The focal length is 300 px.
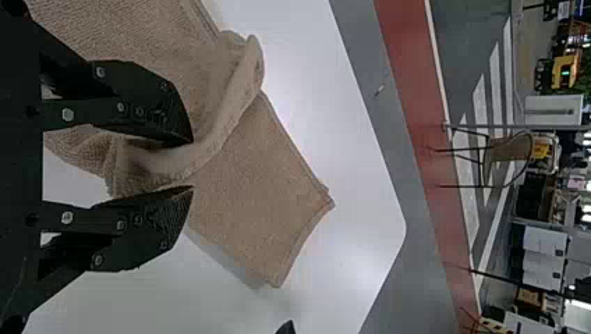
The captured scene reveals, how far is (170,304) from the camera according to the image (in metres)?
0.311

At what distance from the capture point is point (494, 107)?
4.844 meters

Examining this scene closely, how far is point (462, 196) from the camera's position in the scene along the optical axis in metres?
4.023

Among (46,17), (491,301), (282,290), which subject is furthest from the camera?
(491,301)

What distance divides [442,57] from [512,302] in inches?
296.12

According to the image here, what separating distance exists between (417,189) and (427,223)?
0.529 meters

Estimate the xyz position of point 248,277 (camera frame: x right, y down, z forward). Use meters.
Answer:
(-0.059, 0.142, 0.383)

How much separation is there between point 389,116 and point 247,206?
2147 mm

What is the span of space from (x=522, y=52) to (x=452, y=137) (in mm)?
4384

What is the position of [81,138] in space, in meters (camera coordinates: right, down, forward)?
(-0.162, -0.021, 0.226)

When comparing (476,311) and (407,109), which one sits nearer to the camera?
(407,109)

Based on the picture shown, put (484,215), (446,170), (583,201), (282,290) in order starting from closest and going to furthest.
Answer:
(282,290)
(446,170)
(484,215)
(583,201)

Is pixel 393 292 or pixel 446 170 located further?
pixel 446 170

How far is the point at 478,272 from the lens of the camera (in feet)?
15.961

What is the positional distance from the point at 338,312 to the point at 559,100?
303.33 inches

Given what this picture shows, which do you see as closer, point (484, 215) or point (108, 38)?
point (108, 38)

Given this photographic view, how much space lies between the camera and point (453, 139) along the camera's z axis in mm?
3521

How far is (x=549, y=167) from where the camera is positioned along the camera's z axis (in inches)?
282.43

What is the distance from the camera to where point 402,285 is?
9.257 feet

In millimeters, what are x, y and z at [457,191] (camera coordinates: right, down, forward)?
(2082, 329, 3856)

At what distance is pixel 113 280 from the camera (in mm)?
271

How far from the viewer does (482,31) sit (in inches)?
158.93

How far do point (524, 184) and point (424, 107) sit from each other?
6.572 m
